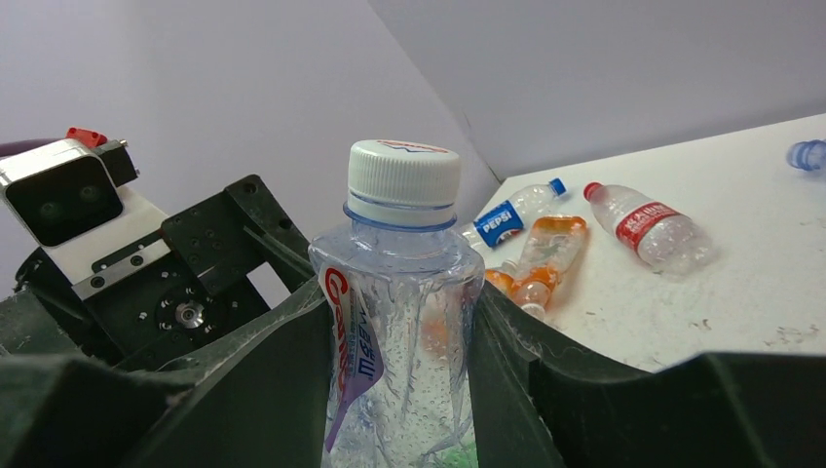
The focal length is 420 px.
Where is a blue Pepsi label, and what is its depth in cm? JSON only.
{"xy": [500, 223], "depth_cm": 75.5}
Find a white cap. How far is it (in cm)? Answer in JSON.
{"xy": [402, 175], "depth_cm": 10.8}
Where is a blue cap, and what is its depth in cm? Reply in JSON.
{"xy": [557, 185], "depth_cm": 74.0}
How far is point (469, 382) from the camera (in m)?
0.128
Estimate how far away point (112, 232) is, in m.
0.222
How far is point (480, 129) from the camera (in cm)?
94.7
